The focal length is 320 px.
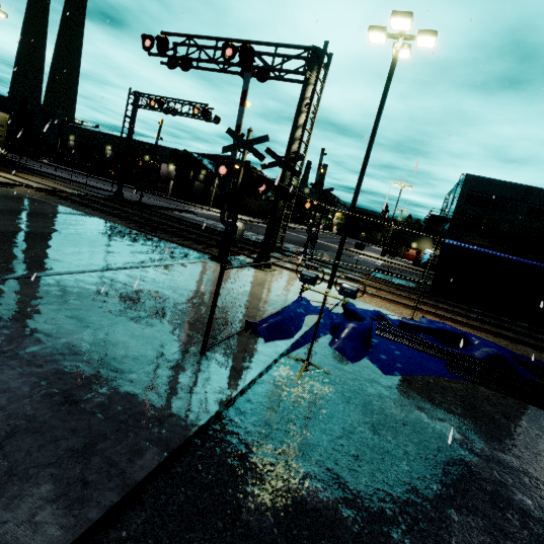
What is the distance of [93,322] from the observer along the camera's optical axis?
5524 mm

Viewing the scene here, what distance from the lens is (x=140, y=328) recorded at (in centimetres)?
570

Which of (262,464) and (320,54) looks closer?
(262,464)

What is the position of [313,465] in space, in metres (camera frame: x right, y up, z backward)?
(0.49, -2.19, -3.75)

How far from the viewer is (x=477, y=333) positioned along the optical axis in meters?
11.8

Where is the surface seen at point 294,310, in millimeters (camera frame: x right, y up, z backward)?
(592, -966, -8235)

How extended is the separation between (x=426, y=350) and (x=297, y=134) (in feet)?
30.0

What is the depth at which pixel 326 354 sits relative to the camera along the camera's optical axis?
6.93 m

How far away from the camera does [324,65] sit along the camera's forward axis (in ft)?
40.8

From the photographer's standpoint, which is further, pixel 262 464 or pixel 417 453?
pixel 417 453

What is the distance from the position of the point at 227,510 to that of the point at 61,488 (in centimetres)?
135

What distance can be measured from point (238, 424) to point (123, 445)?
135 centimetres

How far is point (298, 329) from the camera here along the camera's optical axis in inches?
294

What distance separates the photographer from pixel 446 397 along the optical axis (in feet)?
20.5

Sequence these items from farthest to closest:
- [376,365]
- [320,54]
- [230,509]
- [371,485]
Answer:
[320,54]
[376,365]
[371,485]
[230,509]

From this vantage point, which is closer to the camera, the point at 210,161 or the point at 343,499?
the point at 343,499

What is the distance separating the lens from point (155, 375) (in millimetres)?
4488

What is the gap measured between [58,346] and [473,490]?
5.63 m

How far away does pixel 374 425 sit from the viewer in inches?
188

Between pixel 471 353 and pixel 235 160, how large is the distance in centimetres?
1015

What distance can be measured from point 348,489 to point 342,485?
71 mm

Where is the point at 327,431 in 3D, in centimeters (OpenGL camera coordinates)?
(77, -213, -441)

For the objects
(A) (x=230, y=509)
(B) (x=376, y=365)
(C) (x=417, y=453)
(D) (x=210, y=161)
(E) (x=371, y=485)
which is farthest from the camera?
(D) (x=210, y=161)
